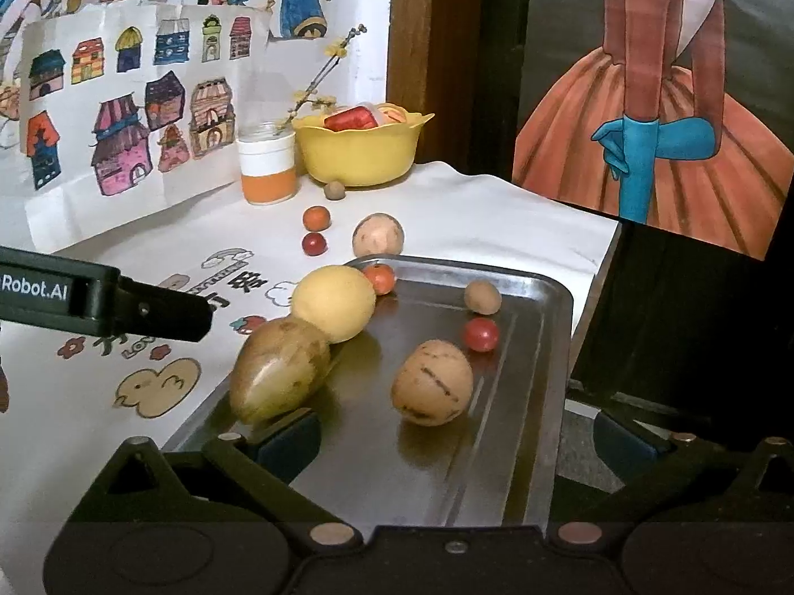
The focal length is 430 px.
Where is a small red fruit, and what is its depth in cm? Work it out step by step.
Position in the image: (481, 333)
Endpoints: (481, 316), (481, 353)
Apparent size = 353 - 316 = 37 px
Real size ≈ 2.5 cm
Depth = focal length * real size / apparent size = 430 * 2.5 / 37 = 29.1 cm
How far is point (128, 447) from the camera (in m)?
0.066
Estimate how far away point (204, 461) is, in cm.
7.4
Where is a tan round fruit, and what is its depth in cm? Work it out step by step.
Position in the image: (432, 382)
Endpoints: (402, 417), (464, 355)
Apparent size = sqrt((464 - 402)^2 + (417 - 355)^2) = 88 px
Real size ≈ 4.7 cm
Depth = focal length * real size / apparent size = 430 * 4.7 / 88 = 23.0 cm
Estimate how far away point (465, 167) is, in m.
0.896
